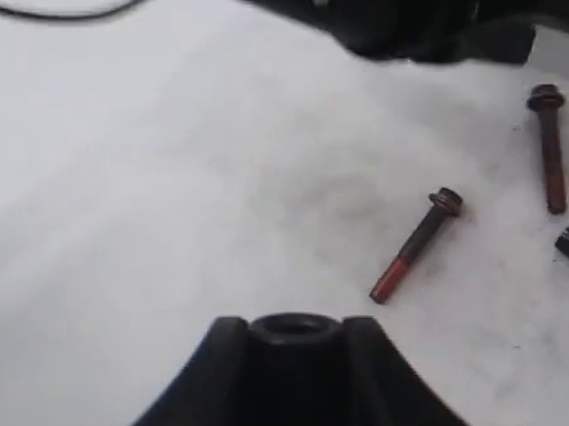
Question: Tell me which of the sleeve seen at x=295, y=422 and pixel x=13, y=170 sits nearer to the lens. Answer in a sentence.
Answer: Weighing the sleeve seen at x=295, y=422 against pixel x=13, y=170 for camera distance, the nearer is the sleeve seen at x=295, y=422.

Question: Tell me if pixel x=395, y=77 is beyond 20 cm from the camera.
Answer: yes

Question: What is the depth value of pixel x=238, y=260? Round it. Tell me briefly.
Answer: The camera is separated from pixel x=238, y=260 by 39 cm.

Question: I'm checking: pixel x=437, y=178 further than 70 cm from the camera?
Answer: no

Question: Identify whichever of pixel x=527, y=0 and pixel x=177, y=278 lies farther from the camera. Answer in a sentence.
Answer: Of pixel x=527, y=0 and pixel x=177, y=278, the more remote from the camera is pixel x=177, y=278.

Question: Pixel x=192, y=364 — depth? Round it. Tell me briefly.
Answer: The depth at pixel x=192, y=364 is 10 cm.

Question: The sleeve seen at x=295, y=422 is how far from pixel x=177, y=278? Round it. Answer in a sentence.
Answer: A string stretched from pixel x=177, y=278 to the sleeve seen at x=295, y=422 would measure 30 cm.

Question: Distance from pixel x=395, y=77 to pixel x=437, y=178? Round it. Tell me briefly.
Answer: As the crow flies, pixel x=437, y=178 to pixel x=395, y=77 is 8 cm.

